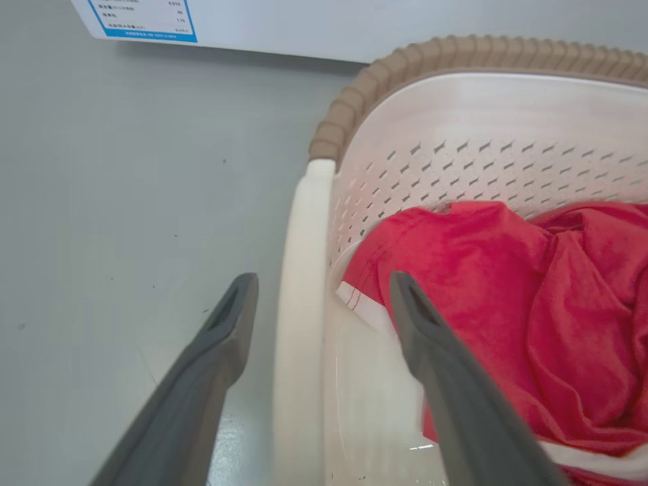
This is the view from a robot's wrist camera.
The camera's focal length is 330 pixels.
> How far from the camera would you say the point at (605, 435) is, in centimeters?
Approximately 15.8 centimeters.
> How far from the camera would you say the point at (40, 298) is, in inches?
Maybe 8.8 inches.
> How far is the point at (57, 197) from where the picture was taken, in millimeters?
Looks like 240 millimeters.
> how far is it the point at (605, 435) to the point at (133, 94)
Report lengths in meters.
Looks like 0.384 meters.
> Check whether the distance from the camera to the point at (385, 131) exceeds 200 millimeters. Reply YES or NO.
NO
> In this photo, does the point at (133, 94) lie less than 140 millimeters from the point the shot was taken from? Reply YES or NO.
NO
